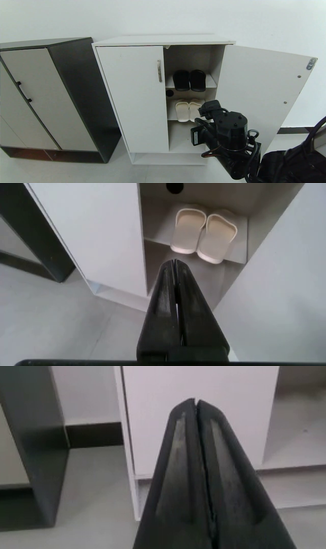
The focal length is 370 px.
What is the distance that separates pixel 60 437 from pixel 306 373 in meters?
0.718

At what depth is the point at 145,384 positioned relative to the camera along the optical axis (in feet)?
2.216

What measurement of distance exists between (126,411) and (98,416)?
1.289 ft

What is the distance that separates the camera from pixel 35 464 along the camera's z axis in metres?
0.824

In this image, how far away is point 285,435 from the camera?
894mm

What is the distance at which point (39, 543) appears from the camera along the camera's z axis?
2.893 feet

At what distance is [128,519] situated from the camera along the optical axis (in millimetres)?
932

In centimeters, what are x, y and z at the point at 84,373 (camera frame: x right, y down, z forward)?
(-21.3, -23.1, 99.3)

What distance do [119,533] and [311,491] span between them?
478 mm

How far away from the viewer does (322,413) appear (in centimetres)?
94.4

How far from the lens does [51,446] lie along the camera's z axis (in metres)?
0.957

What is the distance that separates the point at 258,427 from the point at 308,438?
0.202 m

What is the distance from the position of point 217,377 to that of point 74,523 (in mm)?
518

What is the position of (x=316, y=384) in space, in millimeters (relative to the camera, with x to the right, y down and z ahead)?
(440, -209, 1029)

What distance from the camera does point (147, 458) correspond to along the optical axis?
79.0 cm

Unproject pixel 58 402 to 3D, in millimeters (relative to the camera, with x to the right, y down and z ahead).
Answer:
(-296, -157, 1034)

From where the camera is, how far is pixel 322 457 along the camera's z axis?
2.756 ft

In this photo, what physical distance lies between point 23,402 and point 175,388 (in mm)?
334
